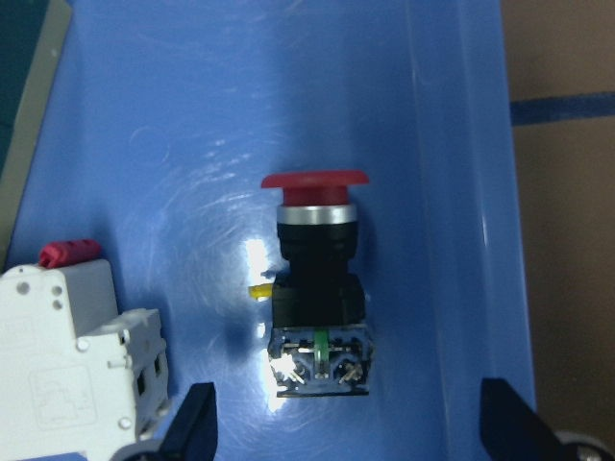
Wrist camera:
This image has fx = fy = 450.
What distance separates the spot at (405, 129) from the spot at (322, 213)? I need it in mm. A rough figure will do. Tell me briefly.
Answer:
56 millimetres or so.
Based on this photo, what's the distance between the spot at (334, 35) and the spot at (260, 43)? I need it in mm. A rough figure will do. Tell me briefly.
Answer:
approx 30 millimetres
Report the depth value at the spot at (334, 35). I need it in mm. A rough figure will do. Tell me briefly.
Answer:
178 millimetres.
How much distance separates the camera from the spot at (405, 129)? I need it in mm. A rough figure will do. Tell me briefly.
Answer:
I'd estimate 179 millimetres.
Distance, the spot at (199, 101) to the spot at (239, 36)? I need it in mm. A rough figure will do. Tell me briefly.
Answer:
I get 30 millimetres.
